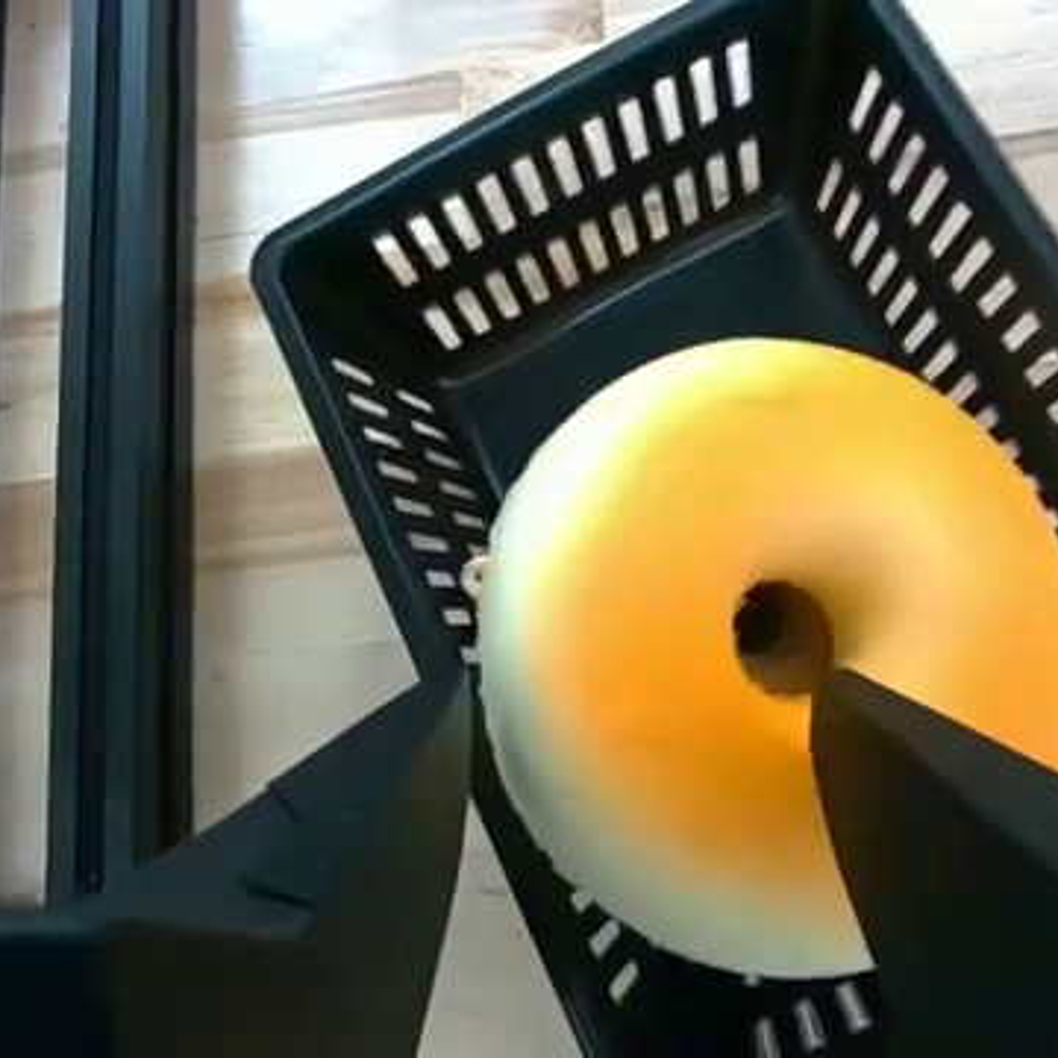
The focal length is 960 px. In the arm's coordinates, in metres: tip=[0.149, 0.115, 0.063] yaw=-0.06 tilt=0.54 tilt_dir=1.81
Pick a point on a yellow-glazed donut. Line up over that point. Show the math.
Yellow-glazed donut: pixel (639, 589)
Where the gripper would land: (650, 703)
Error right in the image ≈ -0.001 m
Error up in the image ≈ 0.014 m
Image right, in the arm's axes = (cos(yaw), sin(yaw)) = (cos(-0.06), sin(-0.06)) = (0.998, -0.060)
Image up, in the arm's axes = (-sin(yaw), cos(yaw)) = (0.060, 0.998)
Move = error right × image right + error up × image up = -0.001 × (0.998, -0.060) + 0.014 × (0.060, 0.998) = (0.000, 0.014) m
Target = tip + move = (0.149, 0.115) + (0.000, 0.014) = (0.149, 0.129) m
Length of the move = √(0.000² + 0.014²) = 0.014 m
Lined up before the move (within 0.02 m)? 0.014 < 0.02, so yes
